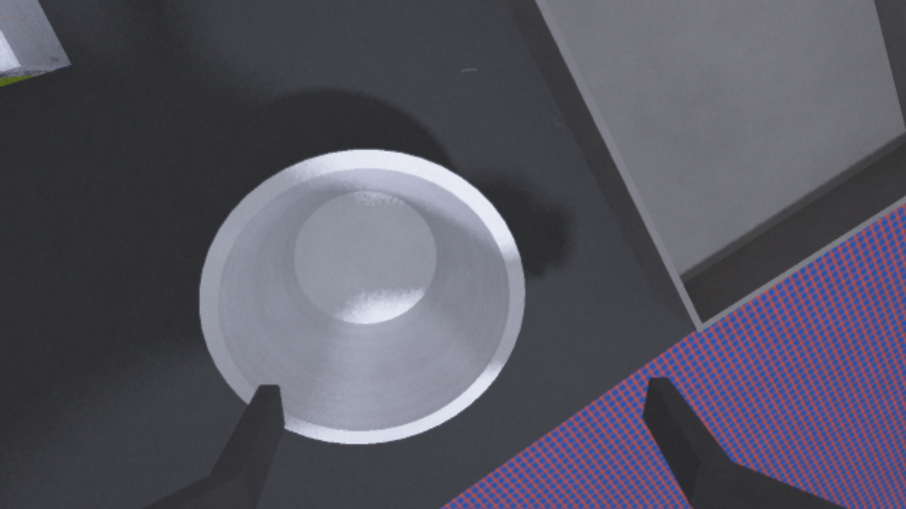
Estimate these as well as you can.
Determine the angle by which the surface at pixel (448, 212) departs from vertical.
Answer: 21°
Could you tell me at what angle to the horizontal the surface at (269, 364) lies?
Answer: 70°
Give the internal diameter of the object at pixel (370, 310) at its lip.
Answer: 8.1 cm
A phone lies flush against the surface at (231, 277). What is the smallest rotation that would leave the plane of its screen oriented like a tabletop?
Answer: 71°
